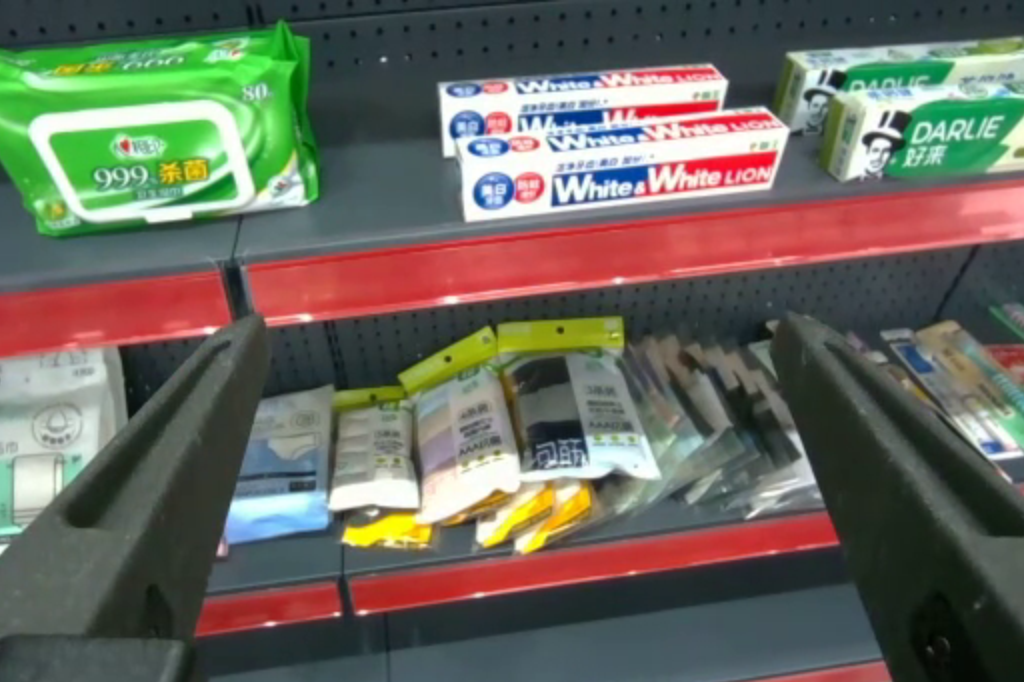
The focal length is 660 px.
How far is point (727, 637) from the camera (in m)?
0.975
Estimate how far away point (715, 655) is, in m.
0.960
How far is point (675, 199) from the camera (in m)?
0.430
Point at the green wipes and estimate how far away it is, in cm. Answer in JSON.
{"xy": [129, 131], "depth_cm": 38.9}
